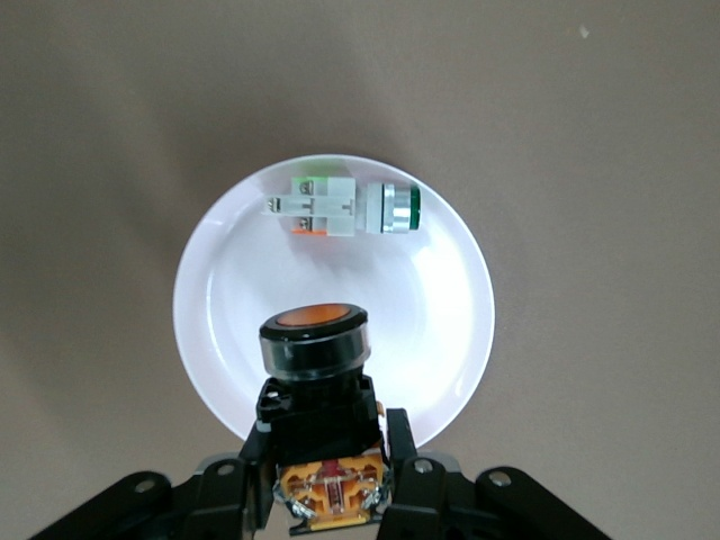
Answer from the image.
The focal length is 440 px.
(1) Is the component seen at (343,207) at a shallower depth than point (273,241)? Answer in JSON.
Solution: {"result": true}
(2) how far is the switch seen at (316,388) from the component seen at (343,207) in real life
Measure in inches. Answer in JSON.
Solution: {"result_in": 4.5}
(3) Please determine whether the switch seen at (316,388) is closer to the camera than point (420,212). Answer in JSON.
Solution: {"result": true}
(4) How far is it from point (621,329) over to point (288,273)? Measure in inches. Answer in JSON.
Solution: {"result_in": 8.0}
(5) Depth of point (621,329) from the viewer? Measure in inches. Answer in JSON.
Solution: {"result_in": 10.3}
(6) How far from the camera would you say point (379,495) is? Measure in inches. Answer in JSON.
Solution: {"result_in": 5.3}
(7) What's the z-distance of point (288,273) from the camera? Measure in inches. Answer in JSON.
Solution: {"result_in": 10.4}
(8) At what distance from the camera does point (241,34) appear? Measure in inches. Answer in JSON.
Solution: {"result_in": 9.7}
